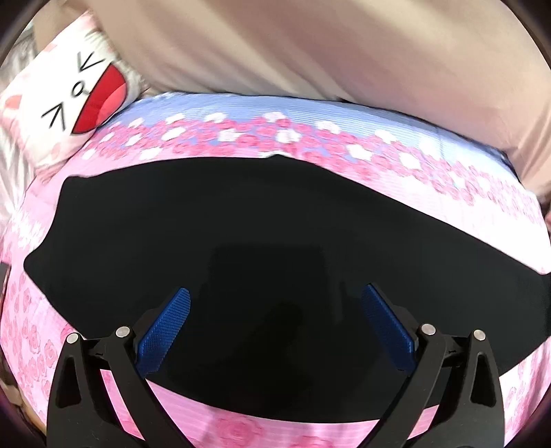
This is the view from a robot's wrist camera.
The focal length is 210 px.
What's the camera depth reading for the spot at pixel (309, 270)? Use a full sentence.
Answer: From the lens, the spot at pixel (309, 270) is about 15.6 centimetres away.
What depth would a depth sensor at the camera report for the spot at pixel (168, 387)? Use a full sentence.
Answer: The camera is separated from the spot at pixel (168, 387) by 10.3 centimetres.
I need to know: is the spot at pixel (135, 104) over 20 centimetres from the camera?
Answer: Yes
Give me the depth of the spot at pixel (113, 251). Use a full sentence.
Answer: Seen from the camera, the spot at pixel (113, 251) lies at a depth of 15.6 centimetres.
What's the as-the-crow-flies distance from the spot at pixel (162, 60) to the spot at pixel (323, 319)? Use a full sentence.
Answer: The spot at pixel (323, 319) lies at a distance from the spot at pixel (162, 60) of about 50.8 centimetres.
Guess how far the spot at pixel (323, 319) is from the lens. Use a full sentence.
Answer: The spot at pixel (323, 319) sits 13.6 centimetres from the camera.
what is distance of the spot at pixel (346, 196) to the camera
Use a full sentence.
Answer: The camera's distance to the spot at pixel (346, 196) comes out to 19.0 centimetres.
